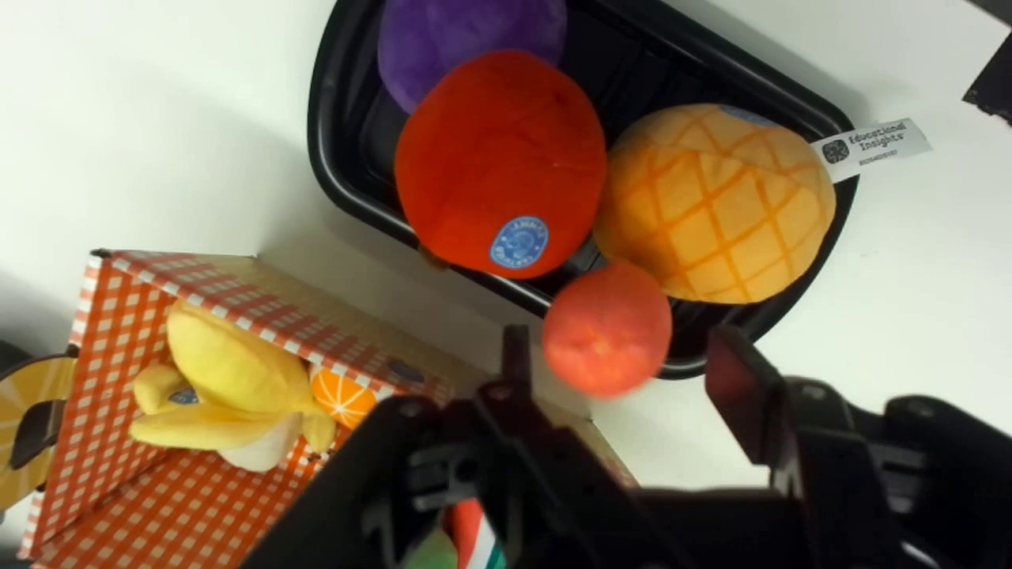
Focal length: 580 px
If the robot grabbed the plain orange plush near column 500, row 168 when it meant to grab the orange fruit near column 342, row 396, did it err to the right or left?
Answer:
Right
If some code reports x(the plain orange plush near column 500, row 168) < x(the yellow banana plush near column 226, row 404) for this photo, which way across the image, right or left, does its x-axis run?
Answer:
Left
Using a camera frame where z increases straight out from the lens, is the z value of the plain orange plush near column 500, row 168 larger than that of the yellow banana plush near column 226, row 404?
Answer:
No
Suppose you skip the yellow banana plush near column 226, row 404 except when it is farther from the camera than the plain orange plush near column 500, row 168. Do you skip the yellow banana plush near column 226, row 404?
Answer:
No
